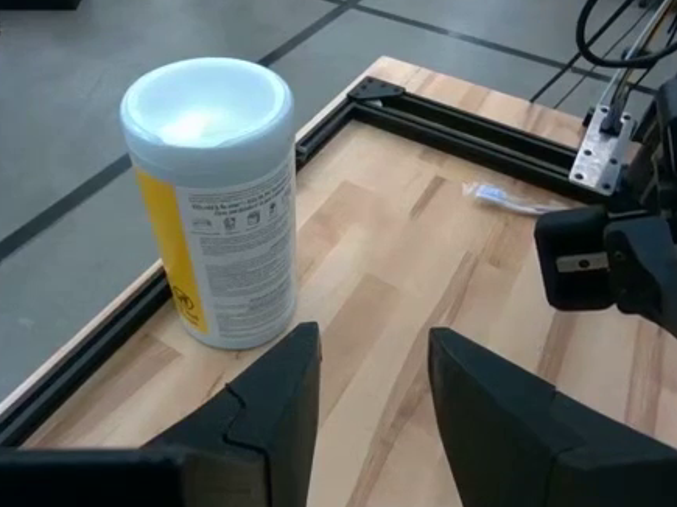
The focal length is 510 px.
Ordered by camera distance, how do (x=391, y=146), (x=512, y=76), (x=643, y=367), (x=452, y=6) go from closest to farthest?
(x=643, y=367), (x=391, y=146), (x=512, y=76), (x=452, y=6)

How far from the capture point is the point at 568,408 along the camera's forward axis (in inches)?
2.74

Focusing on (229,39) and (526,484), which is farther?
(229,39)

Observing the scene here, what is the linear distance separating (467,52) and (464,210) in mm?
2279

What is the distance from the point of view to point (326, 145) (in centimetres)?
63.3

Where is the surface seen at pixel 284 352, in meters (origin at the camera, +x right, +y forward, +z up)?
(-0.010, 0.091, -0.018)

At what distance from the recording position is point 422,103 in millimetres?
673

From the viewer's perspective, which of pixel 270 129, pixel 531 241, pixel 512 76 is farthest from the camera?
pixel 512 76

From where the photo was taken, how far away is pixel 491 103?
0.71 meters

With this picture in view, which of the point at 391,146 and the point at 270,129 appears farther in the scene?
the point at 391,146

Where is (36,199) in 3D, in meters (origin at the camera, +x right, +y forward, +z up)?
(-1.062, 1.743, 0.188)

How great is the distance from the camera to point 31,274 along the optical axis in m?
1.53

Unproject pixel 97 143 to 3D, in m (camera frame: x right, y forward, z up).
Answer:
(-0.948, 1.958, 0.431)

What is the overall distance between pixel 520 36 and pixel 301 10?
1.20 metres

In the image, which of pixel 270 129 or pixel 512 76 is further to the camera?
pixel 512 76

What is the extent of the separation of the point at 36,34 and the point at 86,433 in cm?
280.6

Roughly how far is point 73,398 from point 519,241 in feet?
1.46

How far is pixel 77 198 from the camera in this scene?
175.7 cm

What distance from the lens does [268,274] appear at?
374 mm

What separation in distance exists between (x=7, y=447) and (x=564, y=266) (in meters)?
0.40

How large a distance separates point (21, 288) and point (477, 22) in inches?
100.28

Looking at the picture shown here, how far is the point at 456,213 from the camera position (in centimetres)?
56.2

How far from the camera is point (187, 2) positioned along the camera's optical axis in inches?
110.62
